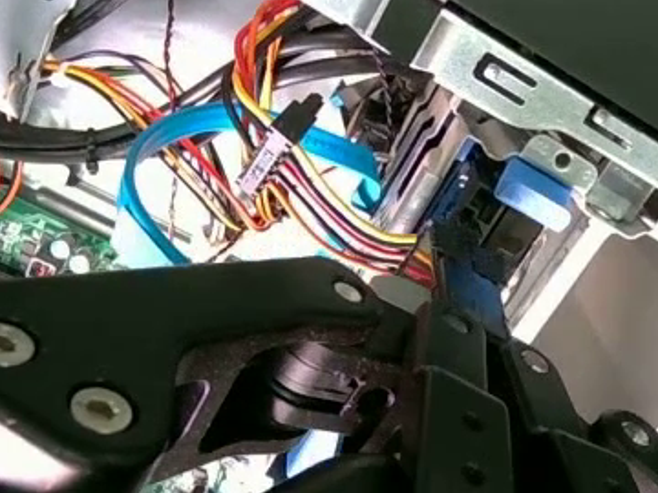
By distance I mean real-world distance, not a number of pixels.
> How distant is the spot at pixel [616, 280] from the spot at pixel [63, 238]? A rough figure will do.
I get 232 mm.
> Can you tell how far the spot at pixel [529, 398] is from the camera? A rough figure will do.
I'd estimate 112 mm.
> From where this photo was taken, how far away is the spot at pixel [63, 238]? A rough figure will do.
Its depth is about 325 mm.
